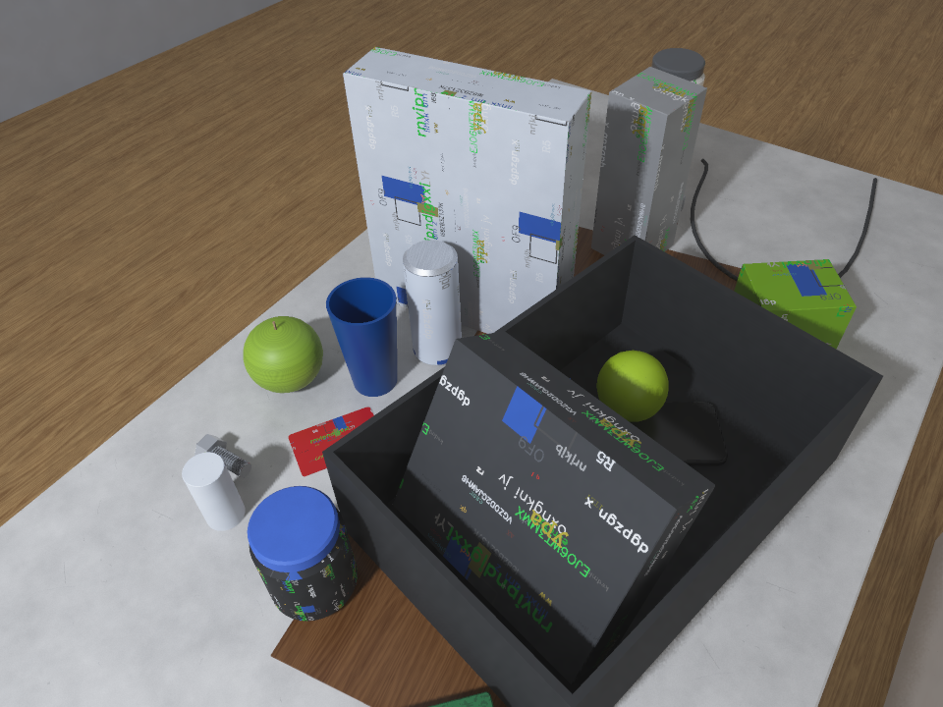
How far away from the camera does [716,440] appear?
71.7 centimetres

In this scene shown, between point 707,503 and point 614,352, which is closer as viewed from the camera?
point 707,503

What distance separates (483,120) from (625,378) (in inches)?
10.26

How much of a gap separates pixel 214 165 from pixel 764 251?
5.973 ft

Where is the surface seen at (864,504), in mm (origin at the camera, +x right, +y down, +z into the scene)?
(354, 136, 682)

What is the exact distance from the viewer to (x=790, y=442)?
0.723m

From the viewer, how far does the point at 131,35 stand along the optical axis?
105.40 inches

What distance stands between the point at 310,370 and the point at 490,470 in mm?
263

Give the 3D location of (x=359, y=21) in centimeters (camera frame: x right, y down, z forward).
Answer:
(-43.6, -128.8, 293.3)

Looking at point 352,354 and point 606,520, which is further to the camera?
point 352,354

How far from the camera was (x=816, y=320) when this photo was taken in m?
0.759

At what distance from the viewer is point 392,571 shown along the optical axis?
0.621 meters

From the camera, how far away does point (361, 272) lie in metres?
0.914

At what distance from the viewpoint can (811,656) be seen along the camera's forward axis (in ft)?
1.941

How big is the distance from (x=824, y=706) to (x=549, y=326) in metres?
0.893

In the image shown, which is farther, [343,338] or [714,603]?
[343,338]

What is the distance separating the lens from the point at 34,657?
1.990 feet
